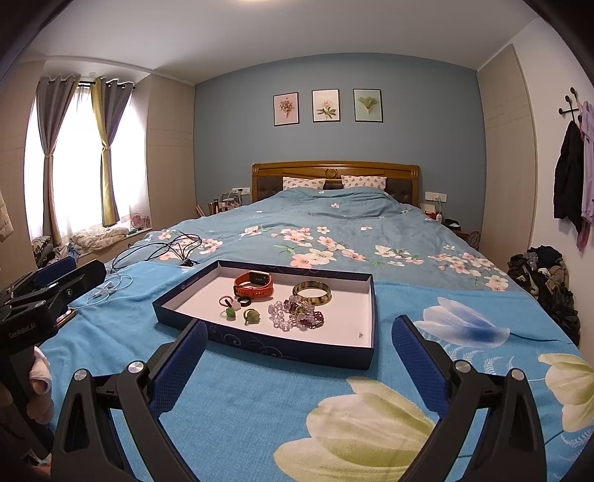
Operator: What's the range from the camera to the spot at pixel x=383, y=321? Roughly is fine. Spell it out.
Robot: Twenty-nine centimetres
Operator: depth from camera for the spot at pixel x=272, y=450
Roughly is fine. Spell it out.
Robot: Thirteen centimetres
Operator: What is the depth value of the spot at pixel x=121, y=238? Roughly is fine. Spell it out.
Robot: One hundred eighty centimetres
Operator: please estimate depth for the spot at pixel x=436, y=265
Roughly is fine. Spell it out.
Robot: Sixty-nine centimetres
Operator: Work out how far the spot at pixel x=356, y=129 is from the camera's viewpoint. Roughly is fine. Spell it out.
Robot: Two hundred six centimetres
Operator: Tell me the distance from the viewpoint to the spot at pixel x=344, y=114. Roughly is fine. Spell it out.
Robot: Two hundred four centimetres
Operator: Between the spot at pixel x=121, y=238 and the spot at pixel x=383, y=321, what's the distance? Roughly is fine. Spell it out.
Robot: Two hundred forty-five centimetres
